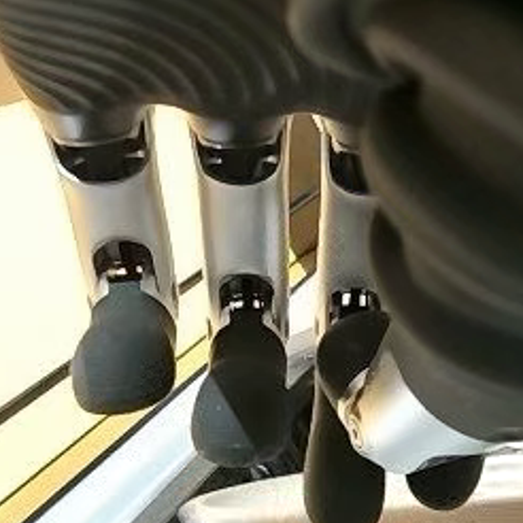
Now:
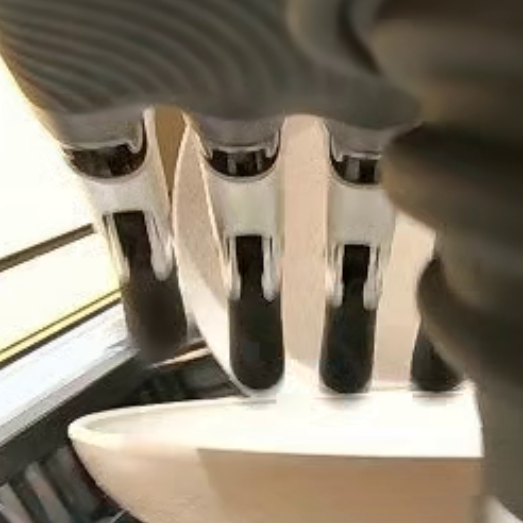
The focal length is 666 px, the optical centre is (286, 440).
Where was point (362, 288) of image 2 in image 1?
moved
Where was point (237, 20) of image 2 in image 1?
on the gripper
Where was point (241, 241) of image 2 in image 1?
moved
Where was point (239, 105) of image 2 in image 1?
on the gripper
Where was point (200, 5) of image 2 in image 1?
on the gripper
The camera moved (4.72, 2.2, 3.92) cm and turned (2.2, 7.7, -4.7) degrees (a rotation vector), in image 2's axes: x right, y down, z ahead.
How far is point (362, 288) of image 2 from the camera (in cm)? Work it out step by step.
Same point in image 1: it moved, so can't triangulate
Estimated depth ≈ 15.8 cm
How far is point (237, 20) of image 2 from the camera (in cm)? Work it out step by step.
Same point in image 1: it moves with the camera, so can't triangulate
Estimated depth ≈ 7.0 cm
